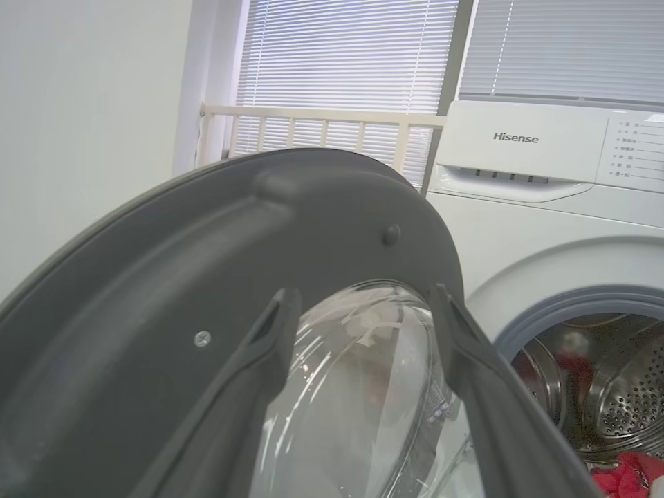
- Report the depth value at the surface at 647,234. Report lengths in millimetres.
= 354
- Give the depth of the surface at 599,146 relative to the camera. Report lengths in millimetres.
= 373
- In this picture, how far from the camera is the surface at 446,168 (millimetres)?
= 464
- how far away is the surface at 618,279 from the camera in this shot
Report lengths in millimetres.
= 376
- How far does the surface at 616,283 lie from the point of view of this shot (millimetres)?
= 377
- What's the distance to the surface at 529,170 from the camera position (millimetres)?
= 413
- What distance is there between the surface at 446,161 and the surface at 446,168 (millimetres)?
= 9
- the depth at the surface at 446,161 (millimetres)?
= 462
